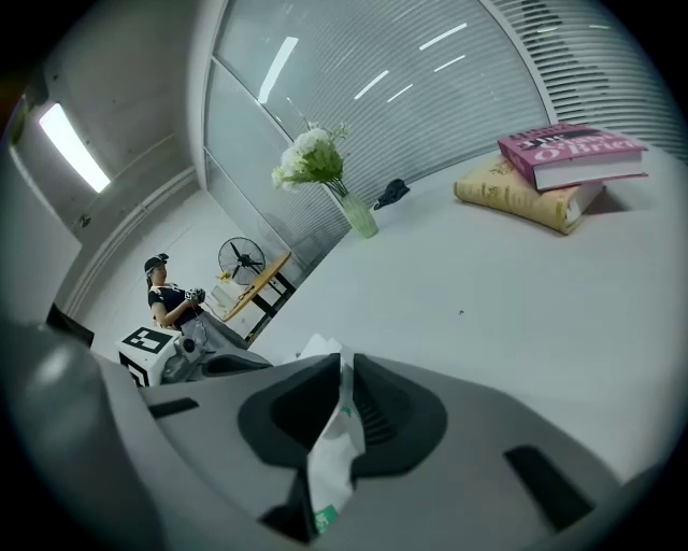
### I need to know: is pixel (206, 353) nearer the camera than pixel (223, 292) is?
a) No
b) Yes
b

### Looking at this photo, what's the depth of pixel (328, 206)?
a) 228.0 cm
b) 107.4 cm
b

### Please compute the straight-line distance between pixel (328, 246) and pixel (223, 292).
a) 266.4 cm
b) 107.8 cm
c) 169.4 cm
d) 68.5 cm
b

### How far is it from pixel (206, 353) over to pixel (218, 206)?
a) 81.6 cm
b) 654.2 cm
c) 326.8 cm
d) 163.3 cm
c

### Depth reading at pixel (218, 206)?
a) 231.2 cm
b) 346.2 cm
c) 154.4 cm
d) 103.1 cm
a

